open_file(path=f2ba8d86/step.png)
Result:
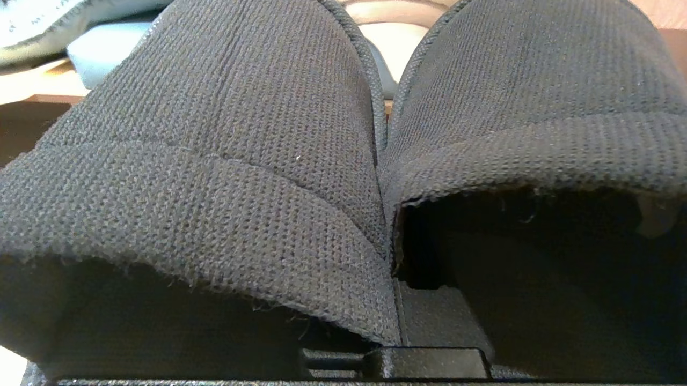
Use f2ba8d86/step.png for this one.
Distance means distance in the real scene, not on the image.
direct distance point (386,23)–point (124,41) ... 50 cm.
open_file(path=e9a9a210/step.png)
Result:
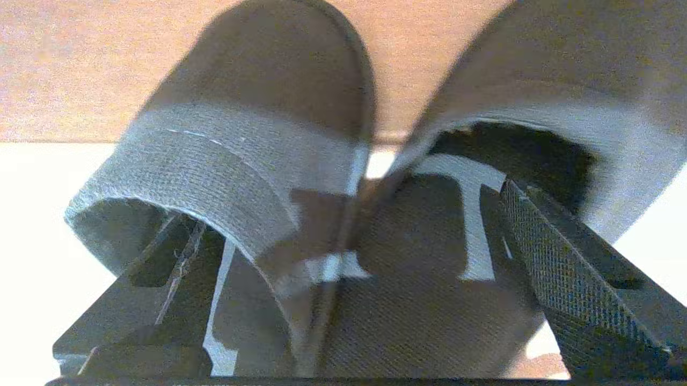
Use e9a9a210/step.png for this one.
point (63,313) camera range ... 15 cm.
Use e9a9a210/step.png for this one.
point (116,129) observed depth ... 18 cm.
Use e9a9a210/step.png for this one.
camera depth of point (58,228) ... 16 cm.
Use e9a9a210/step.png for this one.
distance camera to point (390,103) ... 18 cm.
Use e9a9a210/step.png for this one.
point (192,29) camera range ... 19 cm.
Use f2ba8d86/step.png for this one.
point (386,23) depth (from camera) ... 69 cm.
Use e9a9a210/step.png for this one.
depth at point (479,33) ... 18 cm.
